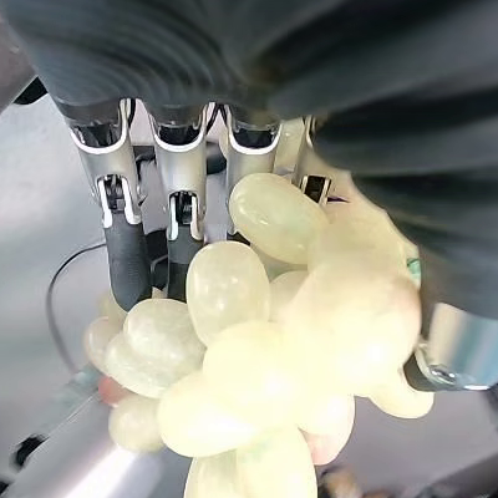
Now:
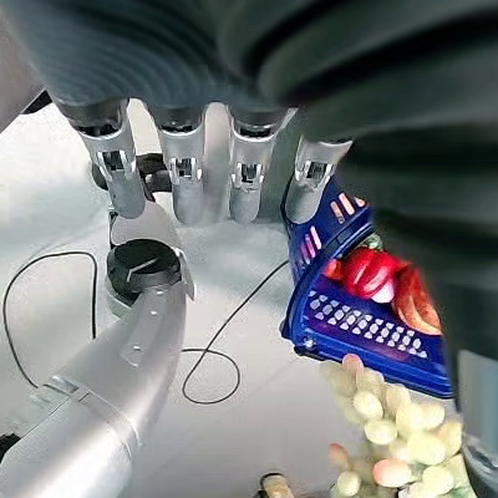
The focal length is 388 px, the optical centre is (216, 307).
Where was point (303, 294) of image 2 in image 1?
hidden
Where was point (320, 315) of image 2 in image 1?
hidden
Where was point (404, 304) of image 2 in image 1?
hidden
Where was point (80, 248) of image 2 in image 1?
hidden
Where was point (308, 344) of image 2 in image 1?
hidden
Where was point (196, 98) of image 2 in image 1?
on the gripper
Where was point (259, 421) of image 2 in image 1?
hidden
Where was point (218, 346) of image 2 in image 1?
hidden
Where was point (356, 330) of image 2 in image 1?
hidden
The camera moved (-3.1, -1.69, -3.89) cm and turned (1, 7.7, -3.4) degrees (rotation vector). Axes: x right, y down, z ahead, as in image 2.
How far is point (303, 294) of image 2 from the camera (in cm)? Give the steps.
Same point in image 1: hidden, so can't triangulate
Depth by eye ≈ 53.2 cm
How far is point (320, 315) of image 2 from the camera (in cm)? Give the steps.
Same point in image 1: hidden, so can't triangulate
Depth by eye ≈ 60.7 cm
